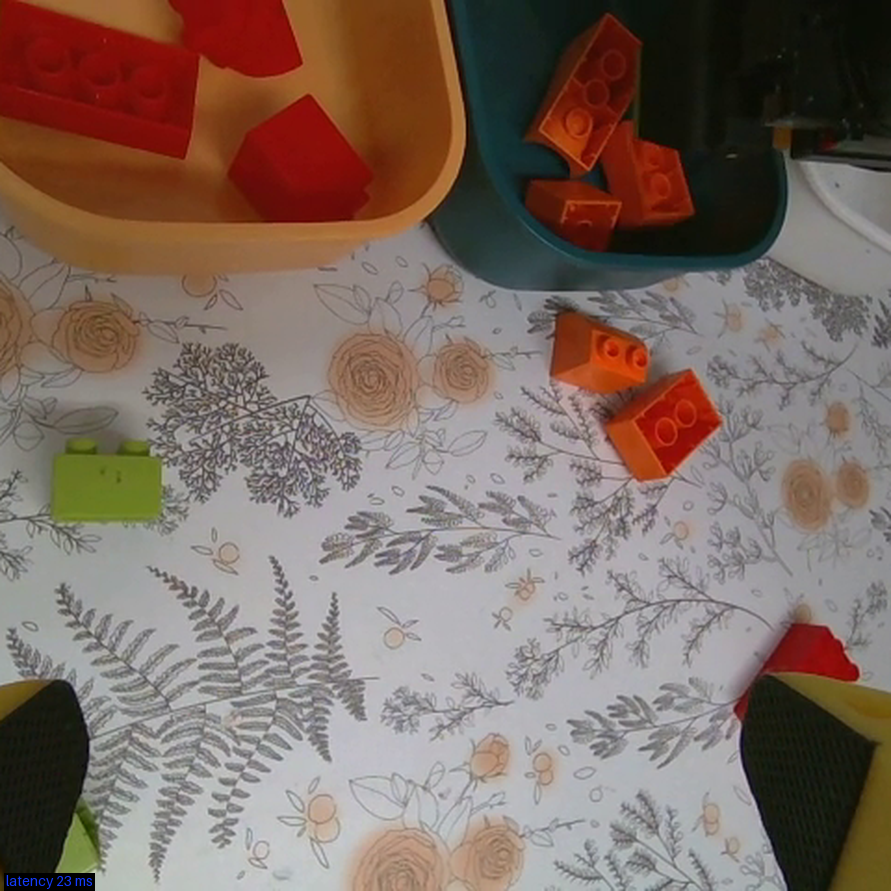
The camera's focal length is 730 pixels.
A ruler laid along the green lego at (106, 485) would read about 32 millimeters.
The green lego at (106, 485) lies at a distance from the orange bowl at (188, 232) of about 80 millimeters.
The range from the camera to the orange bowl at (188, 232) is 206 millimeters.
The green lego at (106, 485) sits 220 millimeters from the camera.
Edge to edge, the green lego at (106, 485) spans 21 millimeters.
